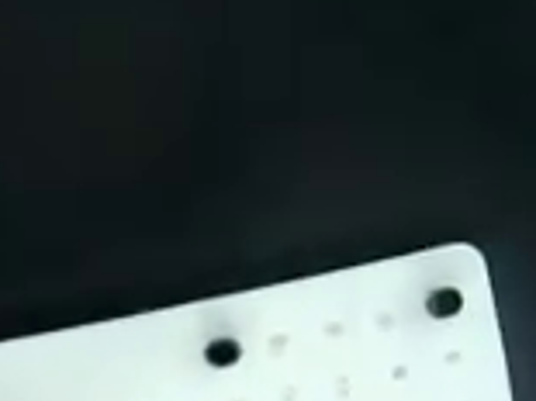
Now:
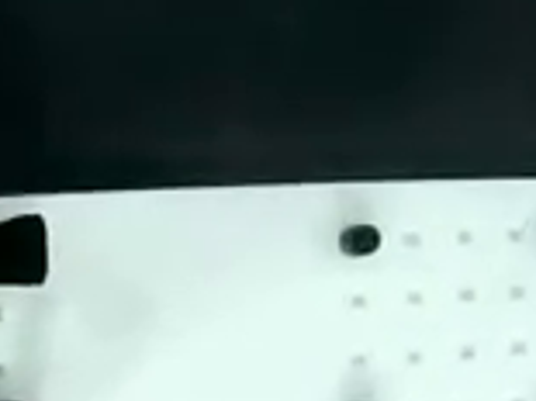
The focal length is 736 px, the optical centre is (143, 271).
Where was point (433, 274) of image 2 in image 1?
[309, 368]
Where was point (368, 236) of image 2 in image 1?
[232, 347]
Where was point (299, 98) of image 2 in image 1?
[161, 228]
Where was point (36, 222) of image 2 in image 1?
out of view
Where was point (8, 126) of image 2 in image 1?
out of view
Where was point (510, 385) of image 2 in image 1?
out of view
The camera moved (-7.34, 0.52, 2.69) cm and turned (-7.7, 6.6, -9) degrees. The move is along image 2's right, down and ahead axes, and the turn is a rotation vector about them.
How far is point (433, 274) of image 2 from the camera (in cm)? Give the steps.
Match in image 1: (309, 368)
Lens distortion: too large to triangulate
Depth ≈ 23.6 cm
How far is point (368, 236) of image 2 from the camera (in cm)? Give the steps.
Match in image 1: (232, 347)
Lens distortion: too large to triangulate
Depth ≈ 23.1 cm
